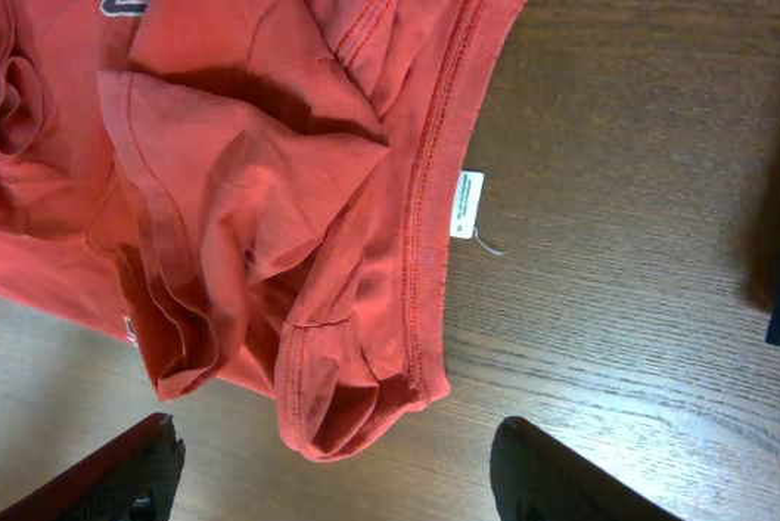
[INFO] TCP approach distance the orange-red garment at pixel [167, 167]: 0.158 m
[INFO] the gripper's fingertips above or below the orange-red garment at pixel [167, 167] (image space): below
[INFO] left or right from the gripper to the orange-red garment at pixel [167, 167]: left
